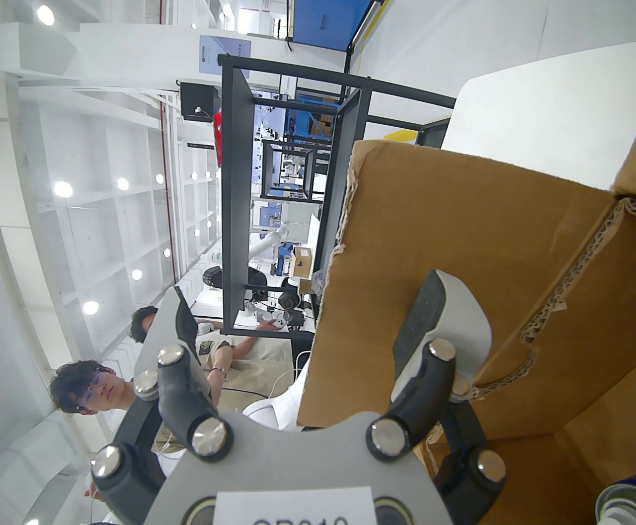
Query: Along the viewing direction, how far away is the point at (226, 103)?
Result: 58.1 centimetres or so.
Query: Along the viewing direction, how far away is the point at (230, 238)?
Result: 70.0 centimetres or so.
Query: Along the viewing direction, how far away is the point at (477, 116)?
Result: 37.6 centimetres or so.
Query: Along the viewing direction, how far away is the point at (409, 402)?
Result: 6.9 centimetres or so.
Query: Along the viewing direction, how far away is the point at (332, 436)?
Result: 6.3 centimetres or so.
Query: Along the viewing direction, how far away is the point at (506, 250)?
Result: 13.4 centimetres or so.
